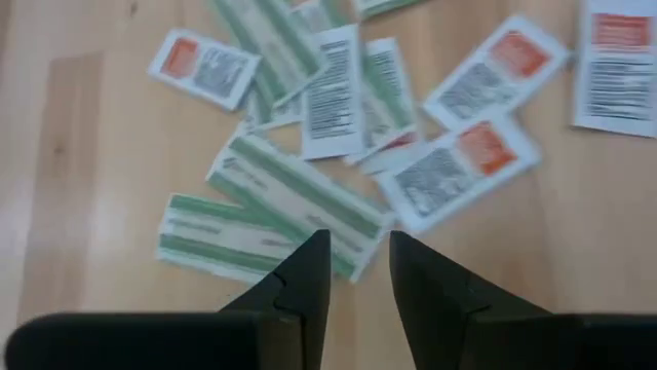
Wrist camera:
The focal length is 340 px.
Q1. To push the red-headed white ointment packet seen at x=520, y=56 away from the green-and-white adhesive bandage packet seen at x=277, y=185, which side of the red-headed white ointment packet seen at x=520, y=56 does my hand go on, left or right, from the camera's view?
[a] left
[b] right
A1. a

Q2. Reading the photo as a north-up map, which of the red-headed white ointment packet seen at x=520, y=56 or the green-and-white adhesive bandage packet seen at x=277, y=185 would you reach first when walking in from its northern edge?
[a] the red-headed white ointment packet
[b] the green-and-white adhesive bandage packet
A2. a

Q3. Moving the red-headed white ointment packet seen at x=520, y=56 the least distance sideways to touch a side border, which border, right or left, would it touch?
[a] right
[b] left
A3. a

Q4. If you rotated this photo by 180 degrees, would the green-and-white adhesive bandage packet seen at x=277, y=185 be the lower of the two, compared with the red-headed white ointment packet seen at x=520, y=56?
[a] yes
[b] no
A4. b

